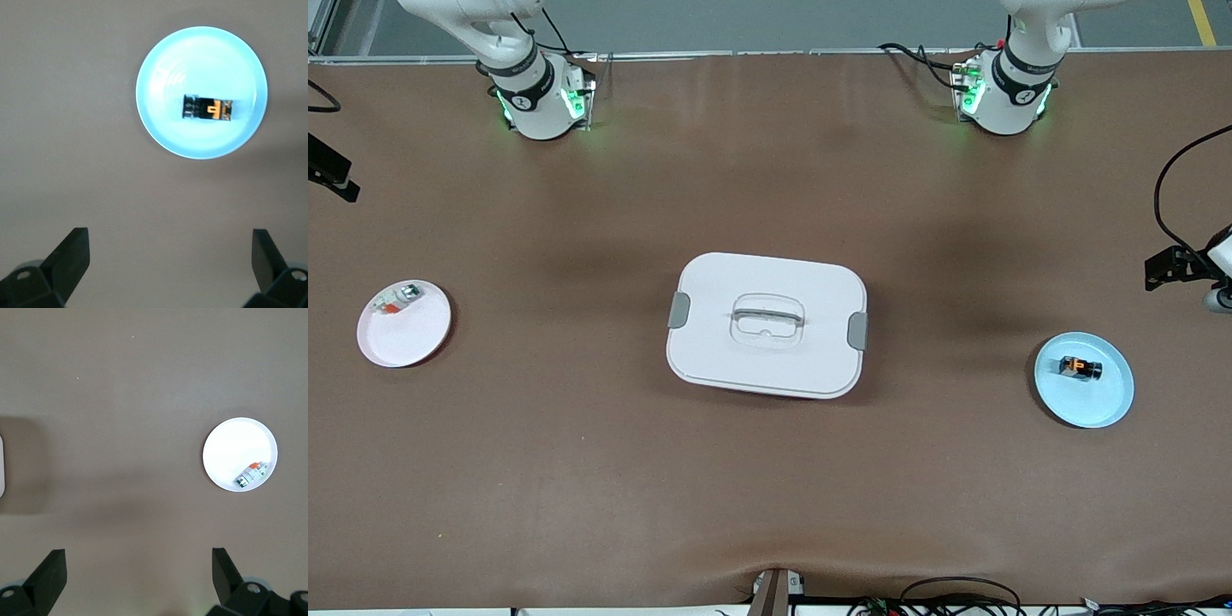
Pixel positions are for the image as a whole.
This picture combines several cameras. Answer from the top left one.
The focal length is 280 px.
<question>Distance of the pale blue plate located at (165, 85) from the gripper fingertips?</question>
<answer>about 27.8 centimeters</answer>
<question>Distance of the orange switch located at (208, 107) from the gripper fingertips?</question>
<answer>about 23.6 centimeters</answer>
